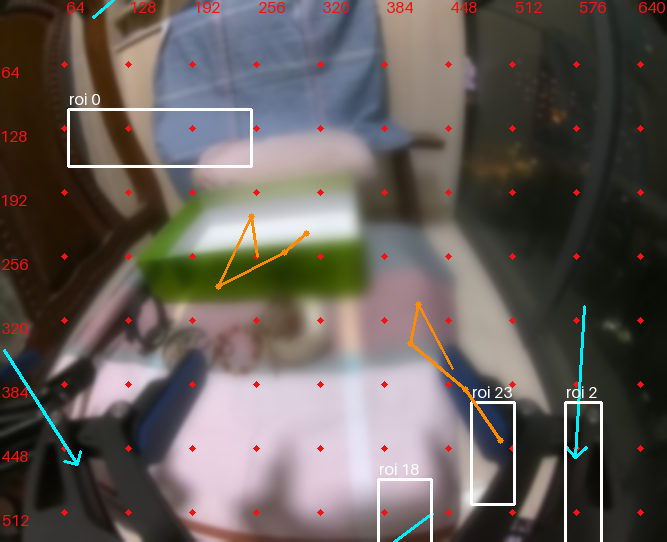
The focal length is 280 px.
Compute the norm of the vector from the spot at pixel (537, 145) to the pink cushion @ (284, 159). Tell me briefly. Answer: Looks like 752 mm.
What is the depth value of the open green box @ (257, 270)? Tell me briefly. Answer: Maybe 279 mm.
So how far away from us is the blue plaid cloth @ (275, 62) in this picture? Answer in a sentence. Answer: It's 812 mm away.
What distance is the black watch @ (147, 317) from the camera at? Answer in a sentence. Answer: It's 297 mm away.
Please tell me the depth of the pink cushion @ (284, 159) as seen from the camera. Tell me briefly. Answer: Estimated at 507 mm.
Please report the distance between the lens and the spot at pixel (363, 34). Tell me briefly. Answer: Estimated at 744 mm.
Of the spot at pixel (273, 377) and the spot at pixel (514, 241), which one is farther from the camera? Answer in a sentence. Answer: That's the spot at pixel (514, 241).
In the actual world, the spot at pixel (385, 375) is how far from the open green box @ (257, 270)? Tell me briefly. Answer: Around 162 mm, point to point.
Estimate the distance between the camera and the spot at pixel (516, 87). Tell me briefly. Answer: Close to 628 mm.
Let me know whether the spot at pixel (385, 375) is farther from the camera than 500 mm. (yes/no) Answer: no
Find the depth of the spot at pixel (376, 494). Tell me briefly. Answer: About 144 mm.
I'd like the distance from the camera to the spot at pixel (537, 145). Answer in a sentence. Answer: It's 616 mm away.
